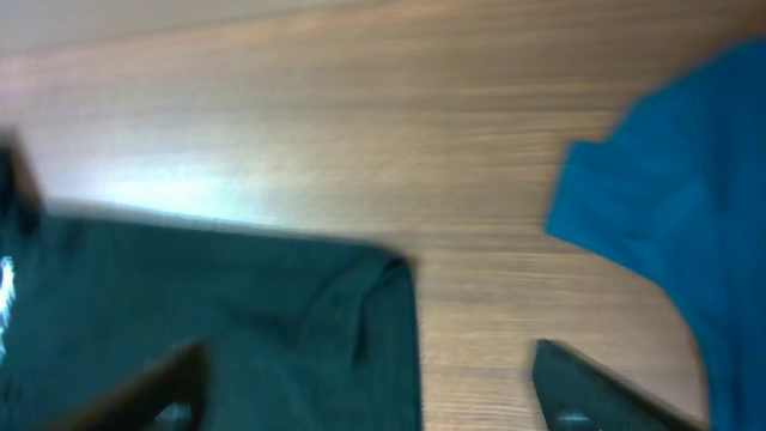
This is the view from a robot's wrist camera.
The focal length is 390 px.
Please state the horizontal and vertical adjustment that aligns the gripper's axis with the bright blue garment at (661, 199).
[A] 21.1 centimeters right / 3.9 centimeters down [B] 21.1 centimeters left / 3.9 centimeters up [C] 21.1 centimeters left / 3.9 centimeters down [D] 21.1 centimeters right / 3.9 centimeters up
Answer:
A
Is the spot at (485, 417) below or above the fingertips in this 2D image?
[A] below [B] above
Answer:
A
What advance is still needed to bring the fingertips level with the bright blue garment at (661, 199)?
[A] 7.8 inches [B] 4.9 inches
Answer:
A
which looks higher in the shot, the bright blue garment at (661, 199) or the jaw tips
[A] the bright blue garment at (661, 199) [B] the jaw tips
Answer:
A
